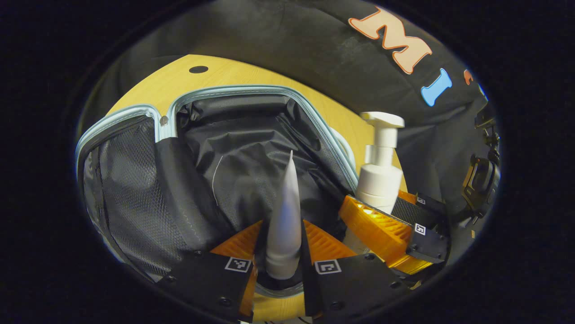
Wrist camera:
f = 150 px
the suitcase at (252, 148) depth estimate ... 228 mm.
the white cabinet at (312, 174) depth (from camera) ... No white cabinet in view.
